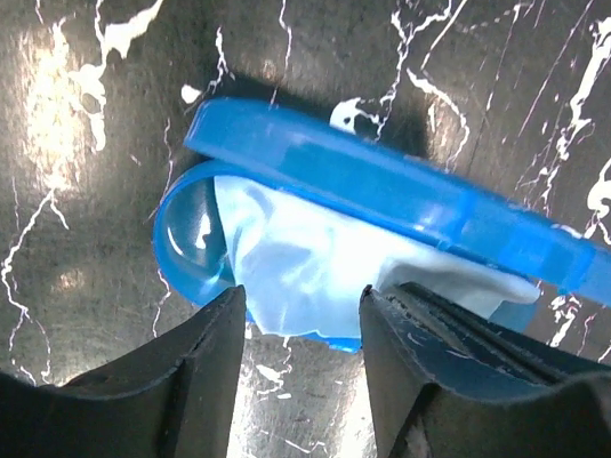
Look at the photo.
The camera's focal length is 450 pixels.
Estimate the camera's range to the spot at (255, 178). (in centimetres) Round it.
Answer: 15 centimetres.
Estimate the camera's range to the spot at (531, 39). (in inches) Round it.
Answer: Approximately 7 inches.
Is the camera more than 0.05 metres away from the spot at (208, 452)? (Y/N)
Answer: Y
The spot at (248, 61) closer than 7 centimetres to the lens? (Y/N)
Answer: N
